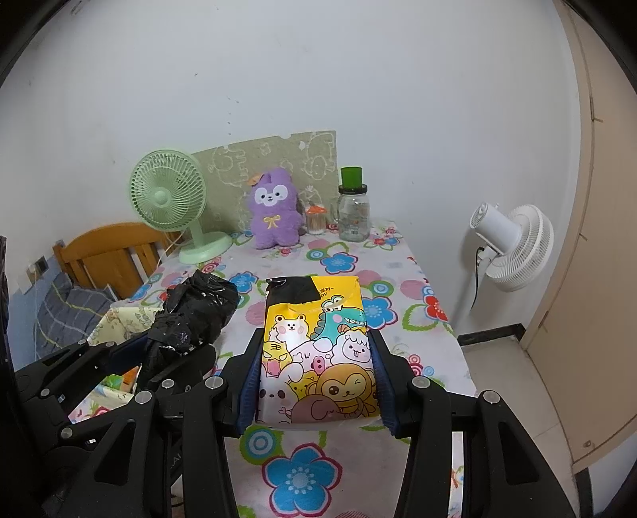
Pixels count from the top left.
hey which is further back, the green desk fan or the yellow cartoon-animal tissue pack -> The green desk fan.
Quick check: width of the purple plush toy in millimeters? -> Approx. 124 mm.
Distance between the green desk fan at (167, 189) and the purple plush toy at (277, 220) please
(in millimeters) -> Approx. 290 mm.
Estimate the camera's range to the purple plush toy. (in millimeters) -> Approx. 611 mm.
